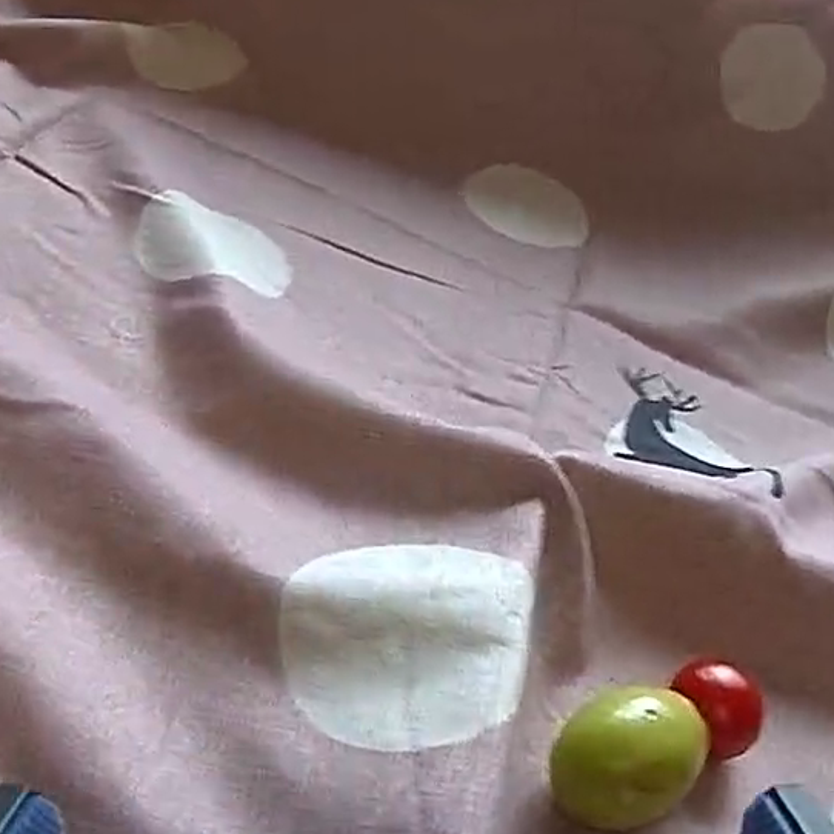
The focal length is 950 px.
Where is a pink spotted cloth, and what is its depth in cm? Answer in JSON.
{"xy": [406, 290], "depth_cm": 37.6}
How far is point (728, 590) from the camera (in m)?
0.29
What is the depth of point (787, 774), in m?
0.27
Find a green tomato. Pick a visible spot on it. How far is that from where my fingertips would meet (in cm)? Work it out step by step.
Where the fingertips would meet: pixel (412, 790), depth ≈ 13.1 cm
Green tomato: pixel (628, 756), depth ≈ 22.3 cm
Ahead = object depth - fingertip depth = 22.3 - 13.1 = 9.2 cm
Right of the fingertips ≈ 5.3 cm
Down from the fingertips ≈ 1.7 cm
Straight-line distance = √(ahead² + right² + down²) = √(9.2² + 5.3² + 1.7²) = 10.8 cm
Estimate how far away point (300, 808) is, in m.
0.20
